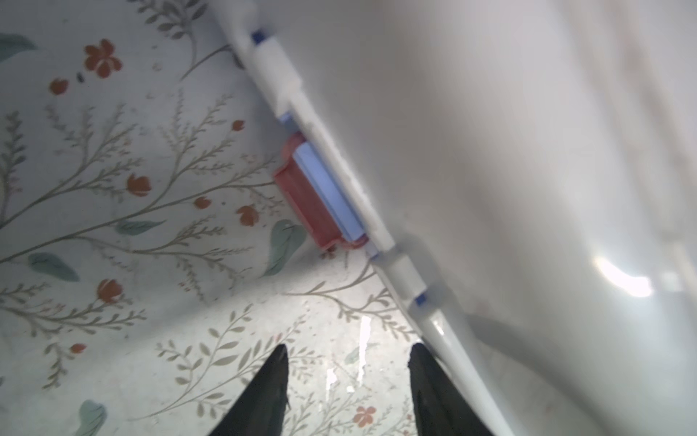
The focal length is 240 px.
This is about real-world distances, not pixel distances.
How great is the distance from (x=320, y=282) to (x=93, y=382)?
0.411 ft

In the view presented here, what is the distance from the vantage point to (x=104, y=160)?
0.124 m

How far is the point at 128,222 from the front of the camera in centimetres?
12.7

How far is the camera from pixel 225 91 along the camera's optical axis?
0.440ft

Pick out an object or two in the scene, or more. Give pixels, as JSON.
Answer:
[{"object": "pink latch", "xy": [309, 203]}]

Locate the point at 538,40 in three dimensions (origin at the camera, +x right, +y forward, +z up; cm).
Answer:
(3.5, 4.5, 3.0)

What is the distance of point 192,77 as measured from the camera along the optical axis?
13.1 centimetres

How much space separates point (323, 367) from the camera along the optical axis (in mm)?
150

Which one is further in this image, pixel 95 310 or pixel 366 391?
pixel 366 391

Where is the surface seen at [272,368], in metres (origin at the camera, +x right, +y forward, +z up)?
(-0.025, 0.078, -0.045)

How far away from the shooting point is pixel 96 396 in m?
0.127

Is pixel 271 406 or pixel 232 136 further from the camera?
pixel 232 136

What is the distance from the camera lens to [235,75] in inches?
5.30

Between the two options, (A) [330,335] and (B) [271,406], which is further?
(A) [330,335]

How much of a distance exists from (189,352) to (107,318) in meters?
0.044

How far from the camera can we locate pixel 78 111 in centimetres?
12.1

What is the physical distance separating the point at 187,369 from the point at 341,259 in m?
0.102

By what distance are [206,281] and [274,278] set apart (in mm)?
36
